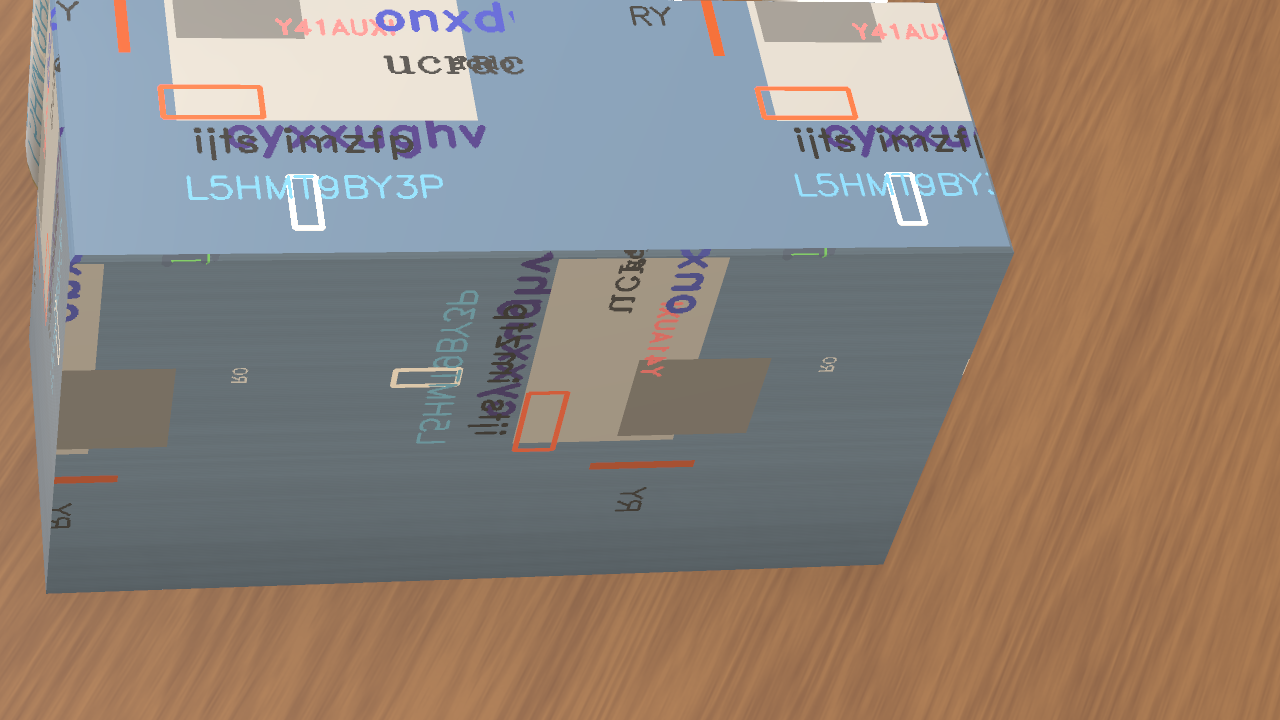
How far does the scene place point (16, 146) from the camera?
25.86 inches

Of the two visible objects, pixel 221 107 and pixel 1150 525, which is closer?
pixel 221 107

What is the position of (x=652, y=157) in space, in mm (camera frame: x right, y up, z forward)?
(2, 35, 555)

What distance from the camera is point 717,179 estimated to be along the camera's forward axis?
0.554 metres

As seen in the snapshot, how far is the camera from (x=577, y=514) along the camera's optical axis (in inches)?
23.57

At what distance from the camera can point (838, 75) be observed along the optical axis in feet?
1.888

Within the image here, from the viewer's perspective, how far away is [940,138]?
1.871 ft

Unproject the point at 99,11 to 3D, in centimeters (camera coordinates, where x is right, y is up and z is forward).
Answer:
(-9.3, 6.0, 55.2)

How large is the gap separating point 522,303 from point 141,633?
4.05 inches

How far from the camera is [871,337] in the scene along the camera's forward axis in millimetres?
570

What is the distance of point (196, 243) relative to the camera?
524mm

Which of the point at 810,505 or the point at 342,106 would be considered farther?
the point at 810,505

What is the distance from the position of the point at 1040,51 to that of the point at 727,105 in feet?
0.599

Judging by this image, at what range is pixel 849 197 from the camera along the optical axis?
557 mm

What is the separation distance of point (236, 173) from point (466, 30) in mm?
55

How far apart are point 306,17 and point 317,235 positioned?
50mm

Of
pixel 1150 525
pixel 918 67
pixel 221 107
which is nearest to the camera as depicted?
pixel 221 107

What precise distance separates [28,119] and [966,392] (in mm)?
198

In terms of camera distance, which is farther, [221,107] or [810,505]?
[810,505]

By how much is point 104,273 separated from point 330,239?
3.7 cm

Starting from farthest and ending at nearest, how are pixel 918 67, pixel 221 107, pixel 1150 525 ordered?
pixel 1150 525 → pixel 918 67 → pixel 221 107

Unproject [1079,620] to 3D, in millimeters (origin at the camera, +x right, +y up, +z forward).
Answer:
(86, -51, 631)

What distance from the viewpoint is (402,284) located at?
0.536 m
